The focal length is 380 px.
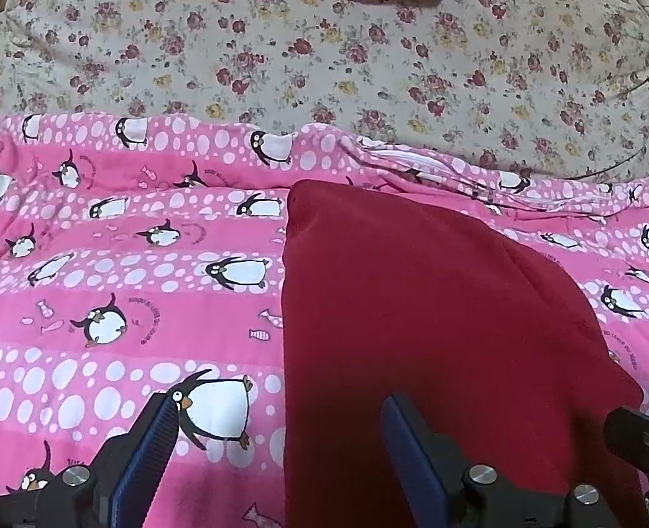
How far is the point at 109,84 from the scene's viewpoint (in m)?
0.465

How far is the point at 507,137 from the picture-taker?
18.50 inches

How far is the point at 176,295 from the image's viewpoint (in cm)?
27.7

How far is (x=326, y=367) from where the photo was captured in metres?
0.158

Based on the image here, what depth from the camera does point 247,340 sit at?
242 millimetres

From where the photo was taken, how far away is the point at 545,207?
0.454 m

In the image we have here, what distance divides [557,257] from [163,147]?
48.9cm

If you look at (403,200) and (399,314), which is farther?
(403,200)

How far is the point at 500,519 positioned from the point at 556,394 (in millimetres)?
114

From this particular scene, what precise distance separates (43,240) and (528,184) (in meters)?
0.614

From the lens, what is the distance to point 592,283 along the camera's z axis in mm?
327

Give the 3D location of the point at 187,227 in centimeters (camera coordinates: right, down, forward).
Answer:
(-14.2, -4.0, 38.1)

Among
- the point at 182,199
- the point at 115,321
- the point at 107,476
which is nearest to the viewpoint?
the point at 107,476

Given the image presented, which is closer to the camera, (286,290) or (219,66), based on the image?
(286,290)

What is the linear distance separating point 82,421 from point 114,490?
154 millimetres

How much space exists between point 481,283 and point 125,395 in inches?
8.32

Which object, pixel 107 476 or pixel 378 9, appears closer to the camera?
pixel 107 476

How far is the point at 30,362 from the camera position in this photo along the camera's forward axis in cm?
20.1

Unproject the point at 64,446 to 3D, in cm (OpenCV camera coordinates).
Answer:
(-14.4, 10.0, 16.0)

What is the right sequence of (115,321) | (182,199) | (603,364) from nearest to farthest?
(603,364) < (115,321) < (182,199)

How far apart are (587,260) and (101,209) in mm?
593

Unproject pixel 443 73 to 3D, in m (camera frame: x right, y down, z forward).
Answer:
(0.174, -0.272, 0.480)

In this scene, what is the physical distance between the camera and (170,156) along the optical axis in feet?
1.451
